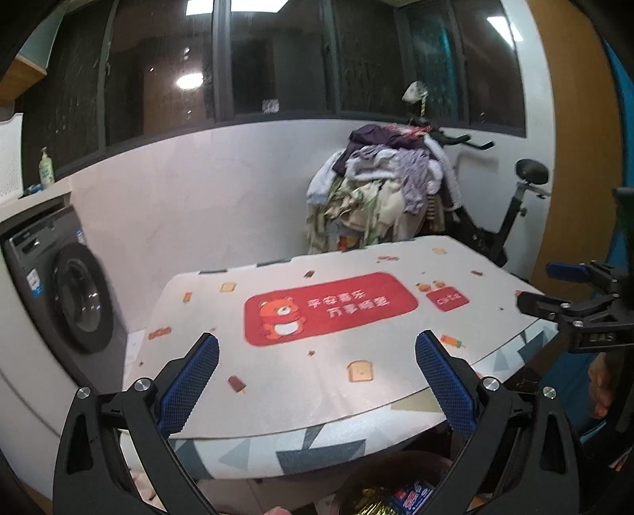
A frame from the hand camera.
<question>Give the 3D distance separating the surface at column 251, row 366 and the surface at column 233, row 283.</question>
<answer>About 30.2 cm, straight-line.</answer>
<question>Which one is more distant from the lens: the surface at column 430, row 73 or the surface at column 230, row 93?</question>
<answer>That's the surface at column 430, row 73.</answer>
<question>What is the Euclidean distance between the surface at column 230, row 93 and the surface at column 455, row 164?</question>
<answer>They're about 153.1 cm apart.</answer>
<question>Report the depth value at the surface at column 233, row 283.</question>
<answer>Around 63.8 cm.</answer>
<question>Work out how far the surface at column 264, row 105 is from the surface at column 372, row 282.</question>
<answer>About 126.1 cm, straight-line.</answer>
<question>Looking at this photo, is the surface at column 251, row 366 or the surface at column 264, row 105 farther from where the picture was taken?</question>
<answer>The surface at column 264, row 105.</answer>
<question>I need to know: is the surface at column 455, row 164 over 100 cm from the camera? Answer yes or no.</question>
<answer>yes</answer>
